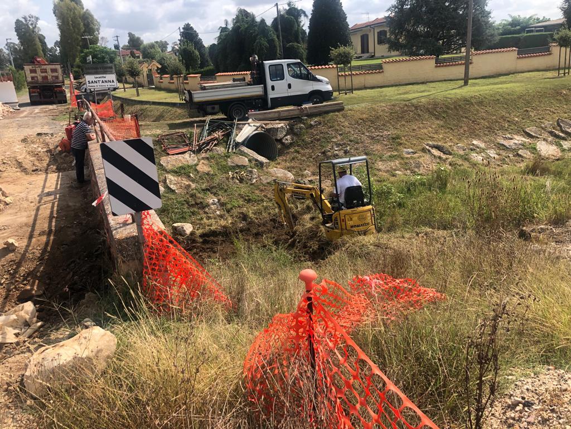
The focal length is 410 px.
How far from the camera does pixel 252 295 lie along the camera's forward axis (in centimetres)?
410

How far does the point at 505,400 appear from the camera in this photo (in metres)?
2.67

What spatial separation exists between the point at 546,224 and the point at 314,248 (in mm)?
4283

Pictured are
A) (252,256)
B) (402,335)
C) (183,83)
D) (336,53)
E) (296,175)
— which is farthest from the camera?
(183,83)

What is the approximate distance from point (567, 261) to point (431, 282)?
207 centimetres

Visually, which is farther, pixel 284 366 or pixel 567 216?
pixel 567 216

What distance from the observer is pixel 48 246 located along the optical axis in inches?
245

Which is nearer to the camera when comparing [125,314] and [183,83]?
[125,314]

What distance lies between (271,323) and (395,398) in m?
1.19

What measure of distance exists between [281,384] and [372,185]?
9.18 metres

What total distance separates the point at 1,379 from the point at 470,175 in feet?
38.8

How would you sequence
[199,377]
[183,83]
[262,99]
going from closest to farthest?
1. [199,377]
2. [262,99]
3. [183,83]

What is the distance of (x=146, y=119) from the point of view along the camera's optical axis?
22.2 metres

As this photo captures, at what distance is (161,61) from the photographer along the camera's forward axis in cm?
4575

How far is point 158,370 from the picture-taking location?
2.60 m

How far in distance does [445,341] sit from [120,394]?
2.22 metres

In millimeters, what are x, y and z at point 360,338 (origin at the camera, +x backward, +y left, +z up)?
(-3066, -558, -923)

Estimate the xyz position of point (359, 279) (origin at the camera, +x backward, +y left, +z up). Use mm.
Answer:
(-3994, -721, -624)

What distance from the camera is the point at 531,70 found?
84.3 ft

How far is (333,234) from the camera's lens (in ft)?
26.5

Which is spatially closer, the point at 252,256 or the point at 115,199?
the point at 115,199

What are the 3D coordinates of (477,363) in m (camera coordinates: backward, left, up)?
(-2.78, -1.29, -1.01)

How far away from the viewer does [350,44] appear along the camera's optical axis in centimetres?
3406
